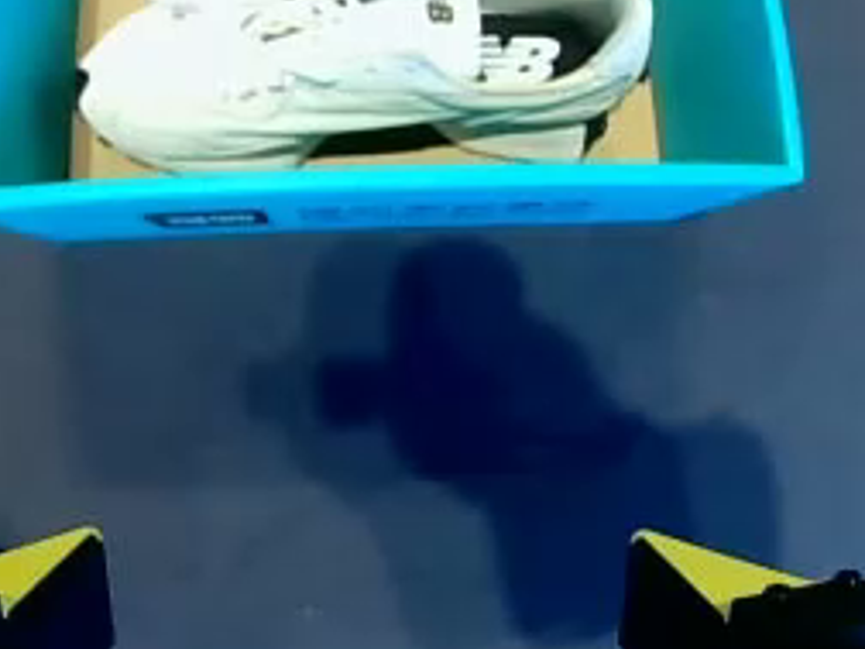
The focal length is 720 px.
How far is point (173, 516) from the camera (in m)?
0.40
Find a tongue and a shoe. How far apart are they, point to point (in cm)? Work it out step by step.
Tongue: pixel (434, 18), depth ≈ 30.4 cm
Shoe: pixel (235, 73), depth ≈ 31.9 cm
Gap in the image plane ≈ 9.3 cm
Depth gap = 31.9 - 30.4 = 1.5 cm
Straight-line distance = √(gap in the image plane² + depth gap²) = √(9.3² + 1.5²) = 9.4 cm
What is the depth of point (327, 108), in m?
0.32
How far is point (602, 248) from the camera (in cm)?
41.2
